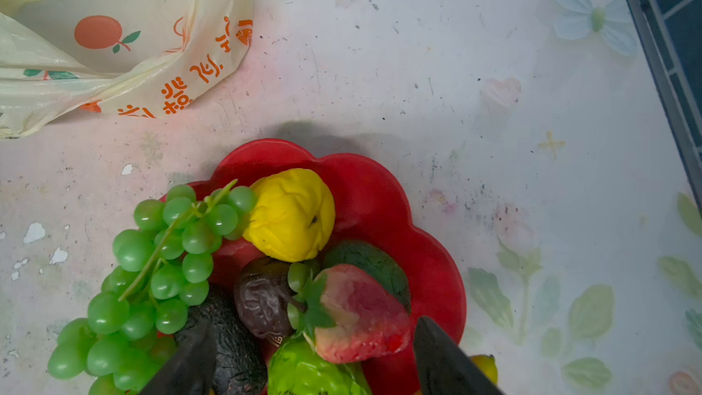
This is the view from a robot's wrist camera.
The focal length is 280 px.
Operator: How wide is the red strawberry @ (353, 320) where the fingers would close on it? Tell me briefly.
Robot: The red strawberry @ (353, 320) is roughly 5.1 centimetres across.
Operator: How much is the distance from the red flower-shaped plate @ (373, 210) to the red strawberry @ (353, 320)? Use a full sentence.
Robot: From the red flower-shaped plate @ (373, 210) to the red strawberry @ (353, 320) it is 10.3 centimetres.
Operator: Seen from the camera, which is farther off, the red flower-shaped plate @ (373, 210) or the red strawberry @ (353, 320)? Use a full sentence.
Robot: Measured from the camera, the farther of the red flower-shaped plate @ (373, 210) and the red strawberry @ (353, 320) is the red flower-shaped plate.
